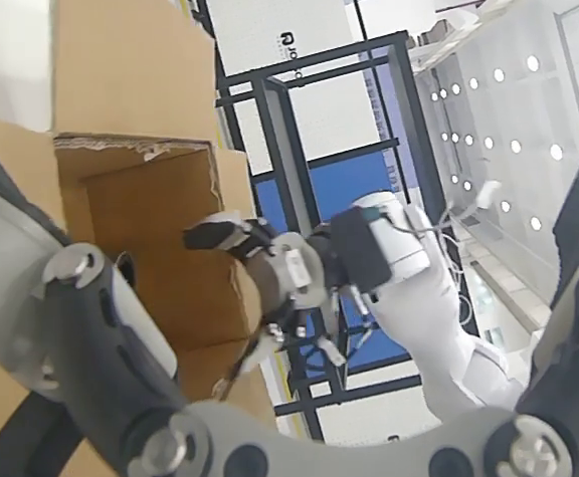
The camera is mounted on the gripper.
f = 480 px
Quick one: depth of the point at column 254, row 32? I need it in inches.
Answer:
120
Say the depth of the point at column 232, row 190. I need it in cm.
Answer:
60
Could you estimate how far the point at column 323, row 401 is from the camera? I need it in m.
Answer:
1.21
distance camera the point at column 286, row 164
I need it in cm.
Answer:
117
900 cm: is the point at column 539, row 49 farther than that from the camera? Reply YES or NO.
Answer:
NO.
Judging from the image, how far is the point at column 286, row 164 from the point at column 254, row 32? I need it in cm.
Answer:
223
